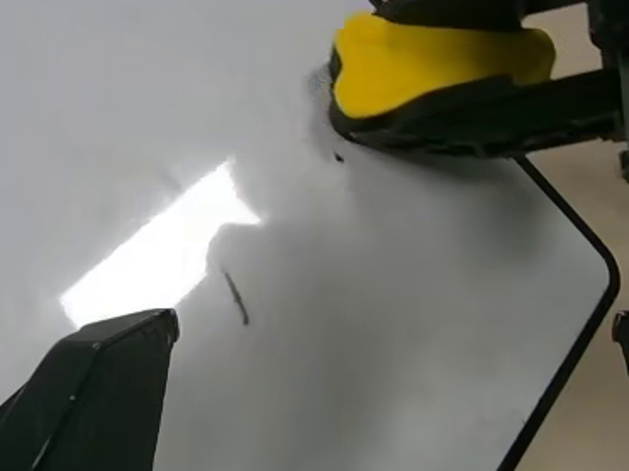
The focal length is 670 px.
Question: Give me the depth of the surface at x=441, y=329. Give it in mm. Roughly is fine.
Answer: 188 millimetres.

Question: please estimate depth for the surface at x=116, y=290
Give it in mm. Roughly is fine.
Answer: 156 millimetres.

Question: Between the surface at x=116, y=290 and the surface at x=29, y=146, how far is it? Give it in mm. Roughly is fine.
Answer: 40 millimetres.

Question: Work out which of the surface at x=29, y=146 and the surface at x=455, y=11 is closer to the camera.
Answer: The surface at x=29, y=146.

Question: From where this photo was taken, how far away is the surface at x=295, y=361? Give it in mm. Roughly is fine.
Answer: 166 millimetres.

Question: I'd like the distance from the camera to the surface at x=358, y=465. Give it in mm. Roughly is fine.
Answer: 162 millimetres.

